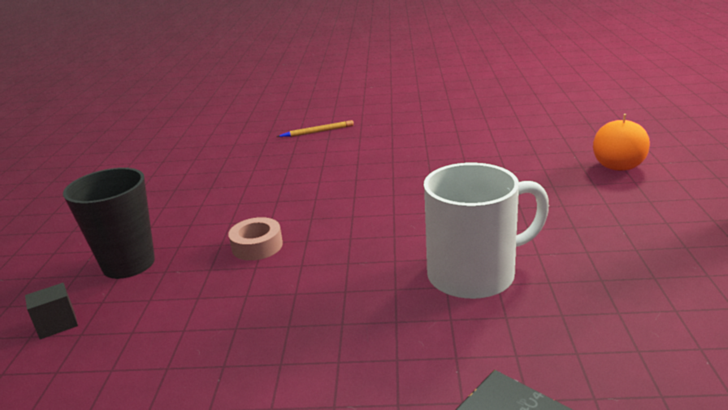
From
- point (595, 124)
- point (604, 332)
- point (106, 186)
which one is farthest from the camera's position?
point (595, 124)

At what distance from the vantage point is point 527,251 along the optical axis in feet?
1.917

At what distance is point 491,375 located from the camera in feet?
0.679

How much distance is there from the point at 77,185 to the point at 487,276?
1.281ft

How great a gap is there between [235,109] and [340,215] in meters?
0.419

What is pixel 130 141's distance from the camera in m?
0.921

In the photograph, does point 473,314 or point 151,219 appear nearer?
point 473,314

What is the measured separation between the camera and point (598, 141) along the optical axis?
2.302 feet

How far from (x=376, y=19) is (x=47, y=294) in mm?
1173

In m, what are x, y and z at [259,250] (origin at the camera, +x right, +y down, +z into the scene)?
(-0.102, 0.045, 0.604)

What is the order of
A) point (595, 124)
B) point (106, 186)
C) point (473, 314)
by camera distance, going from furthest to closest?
1. point (595, 124)
2. point (106, 186)
3. point (473, 314)

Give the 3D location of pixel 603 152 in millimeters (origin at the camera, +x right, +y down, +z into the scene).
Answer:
(269, -59, 697)

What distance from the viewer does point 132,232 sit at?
578mm

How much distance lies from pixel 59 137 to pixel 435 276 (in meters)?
0.699

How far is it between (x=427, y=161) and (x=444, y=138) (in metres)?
0.075

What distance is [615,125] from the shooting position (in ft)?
2.279

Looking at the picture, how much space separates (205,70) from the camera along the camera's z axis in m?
1.234

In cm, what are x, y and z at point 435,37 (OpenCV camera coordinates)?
(15.4, -35.9, 132.5)

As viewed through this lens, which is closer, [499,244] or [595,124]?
[499,244]

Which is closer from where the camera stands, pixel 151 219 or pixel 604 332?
pixel 604 332

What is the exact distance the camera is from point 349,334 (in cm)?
50.0

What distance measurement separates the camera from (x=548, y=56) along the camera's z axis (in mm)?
1135

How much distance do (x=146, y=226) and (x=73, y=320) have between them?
0.108 meters
